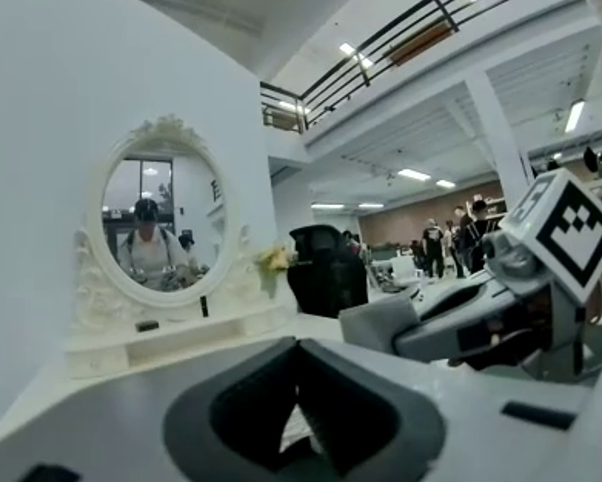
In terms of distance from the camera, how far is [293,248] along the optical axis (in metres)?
1.023

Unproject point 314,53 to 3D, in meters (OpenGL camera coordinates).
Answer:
(0.298, 3.946, -3.991)

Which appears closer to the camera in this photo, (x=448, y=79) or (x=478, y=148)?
(x=448, y=79)

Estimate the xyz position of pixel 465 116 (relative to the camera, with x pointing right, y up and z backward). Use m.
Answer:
(2.447, 1.807, -2.713)

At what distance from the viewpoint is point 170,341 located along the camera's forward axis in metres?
0.623

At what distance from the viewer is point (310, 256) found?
1.082m

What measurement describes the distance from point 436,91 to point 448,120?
48.90 inches

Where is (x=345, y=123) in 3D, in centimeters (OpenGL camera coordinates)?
(60.8, 157.8, -286.7)

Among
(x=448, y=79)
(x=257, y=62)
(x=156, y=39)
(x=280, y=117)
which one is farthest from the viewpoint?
(x=257, y=62)

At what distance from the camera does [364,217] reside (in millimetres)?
5330

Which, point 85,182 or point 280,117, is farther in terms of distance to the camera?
point 280,117

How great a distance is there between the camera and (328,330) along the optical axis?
75.0 centimetres

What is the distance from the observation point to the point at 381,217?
17.515ft

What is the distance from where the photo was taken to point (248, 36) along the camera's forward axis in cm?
384.3

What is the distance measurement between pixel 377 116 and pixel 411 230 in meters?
3.583

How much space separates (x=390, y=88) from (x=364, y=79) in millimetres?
712

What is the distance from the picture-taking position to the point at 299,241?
1100mm

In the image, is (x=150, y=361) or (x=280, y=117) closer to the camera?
(x=150, y=361)

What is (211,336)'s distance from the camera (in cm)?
70.8

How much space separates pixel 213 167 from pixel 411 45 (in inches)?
119.67

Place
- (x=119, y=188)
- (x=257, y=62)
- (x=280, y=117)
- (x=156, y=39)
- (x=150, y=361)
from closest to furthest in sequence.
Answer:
1. (x=150, y=361)
2. (x=119, y=188)
3. (x=156, y=39)
4. (x=280, y=117)
5. (x=257, y=62)

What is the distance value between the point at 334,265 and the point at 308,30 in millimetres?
4449

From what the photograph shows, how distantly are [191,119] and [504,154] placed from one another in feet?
7.773
